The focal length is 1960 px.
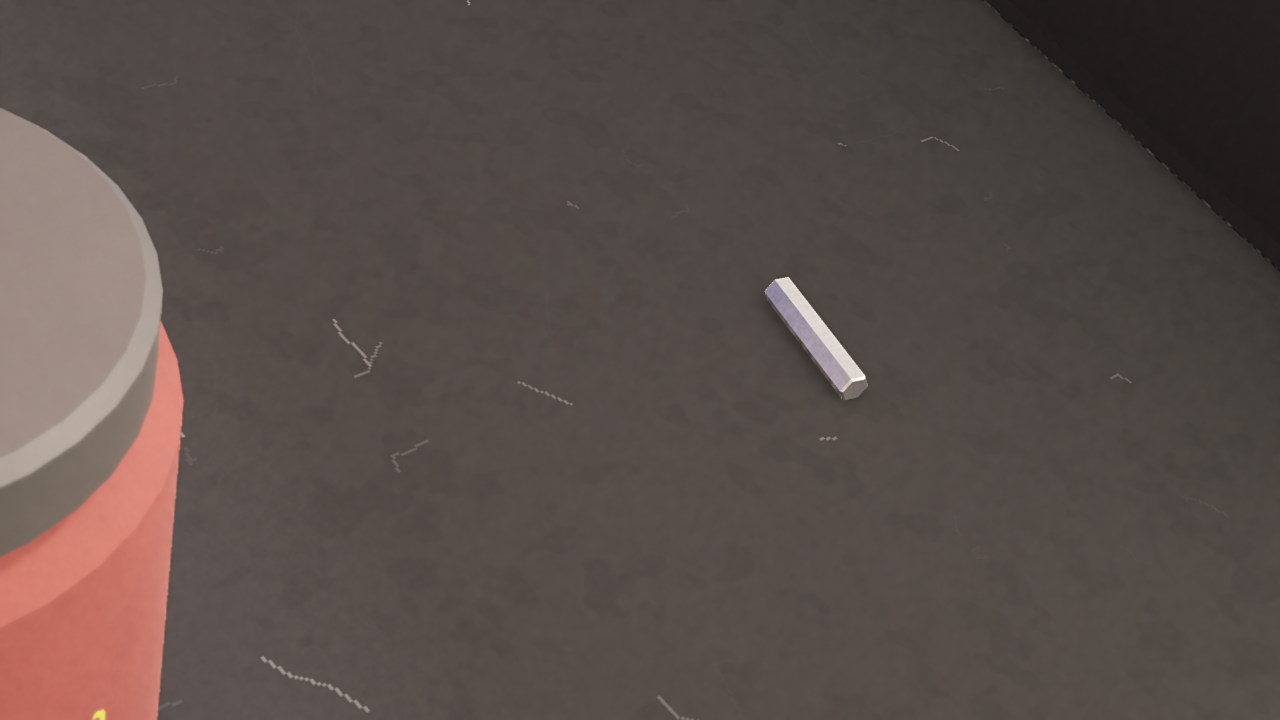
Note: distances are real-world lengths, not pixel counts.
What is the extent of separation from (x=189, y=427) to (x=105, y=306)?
0.138 m

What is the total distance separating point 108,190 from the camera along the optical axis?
24.0 cm

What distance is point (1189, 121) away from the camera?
18.83 inches

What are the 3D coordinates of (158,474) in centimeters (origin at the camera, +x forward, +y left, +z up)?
(23.4, 5.7, -1.4)

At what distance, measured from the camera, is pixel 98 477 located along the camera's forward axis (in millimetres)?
221

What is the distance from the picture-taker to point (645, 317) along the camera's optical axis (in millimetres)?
411

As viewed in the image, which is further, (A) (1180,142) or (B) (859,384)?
(A) (1180,142)

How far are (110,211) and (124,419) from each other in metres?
0.030

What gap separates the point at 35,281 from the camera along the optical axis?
0.226 meters

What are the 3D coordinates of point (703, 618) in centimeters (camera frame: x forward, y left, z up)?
(35.3, -1.1, -4.6)

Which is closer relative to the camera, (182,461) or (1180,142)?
(182,461)

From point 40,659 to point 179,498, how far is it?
12.5 cm

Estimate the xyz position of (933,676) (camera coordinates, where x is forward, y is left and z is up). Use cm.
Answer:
(35.4, -5.3, -5.7)

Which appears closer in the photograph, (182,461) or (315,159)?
(182,461)

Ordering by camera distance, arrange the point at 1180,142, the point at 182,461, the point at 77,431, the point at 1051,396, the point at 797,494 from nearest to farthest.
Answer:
the point at 77,431, the point at 182,461, the point at 797,494, the point at 1051,396, the point at 1180,142

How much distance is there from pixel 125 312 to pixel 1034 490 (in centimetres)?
22.3

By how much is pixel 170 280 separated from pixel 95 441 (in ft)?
0.581

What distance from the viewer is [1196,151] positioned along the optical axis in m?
0.482

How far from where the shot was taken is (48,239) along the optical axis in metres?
0.231

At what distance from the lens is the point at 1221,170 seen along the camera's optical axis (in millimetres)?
476

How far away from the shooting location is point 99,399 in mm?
215

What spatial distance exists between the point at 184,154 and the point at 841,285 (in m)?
0.145

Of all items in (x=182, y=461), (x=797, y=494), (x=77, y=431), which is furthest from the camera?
(x=797, y=494)
